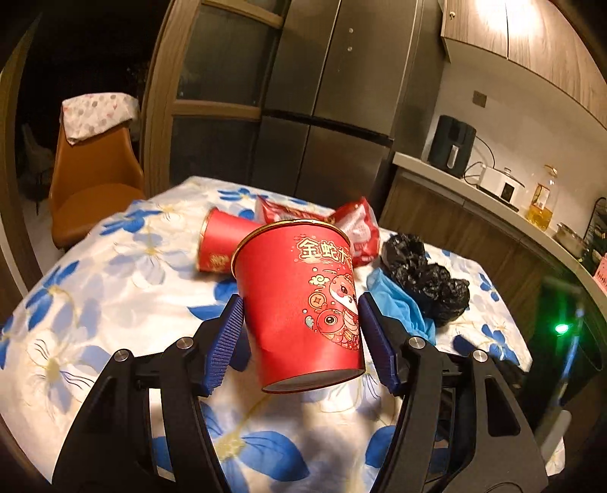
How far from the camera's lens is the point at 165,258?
228mm

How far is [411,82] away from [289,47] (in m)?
0.627

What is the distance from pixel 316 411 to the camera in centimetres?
13.4

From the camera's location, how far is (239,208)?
0.388 metres

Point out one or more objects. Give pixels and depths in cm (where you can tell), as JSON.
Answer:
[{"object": "cartoon snake", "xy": [345, 303], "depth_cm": 10.3}, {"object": "dark bin", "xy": [569, 341]}, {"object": "bunched blue plastic glove", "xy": [398, 303], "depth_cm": 22.8}, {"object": "crumpled red snack wrapper", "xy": [357, 231], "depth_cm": 25.9}, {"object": "crumpled black plastic bag", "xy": [425, 277], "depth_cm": 23.6}]

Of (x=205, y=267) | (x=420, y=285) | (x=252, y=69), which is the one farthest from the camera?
(x=252, y=69)

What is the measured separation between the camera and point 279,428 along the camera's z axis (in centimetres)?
11.6

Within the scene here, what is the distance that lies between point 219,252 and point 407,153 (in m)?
1.062

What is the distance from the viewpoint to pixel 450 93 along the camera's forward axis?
3.183 ft

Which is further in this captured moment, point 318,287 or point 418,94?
point 418,94

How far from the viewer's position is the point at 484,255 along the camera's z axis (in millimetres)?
707

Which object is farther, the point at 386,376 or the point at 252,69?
the point at 252,69

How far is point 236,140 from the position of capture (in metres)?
1.152

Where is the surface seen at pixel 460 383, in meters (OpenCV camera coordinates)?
(0.060, 0.053, 0.059)

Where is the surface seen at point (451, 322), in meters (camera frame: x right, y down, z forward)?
(0.194, 0.105, 0.241)

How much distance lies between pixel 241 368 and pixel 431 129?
1532mm

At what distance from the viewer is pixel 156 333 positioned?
14.8 centimetres

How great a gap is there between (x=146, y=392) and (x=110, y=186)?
1112mm
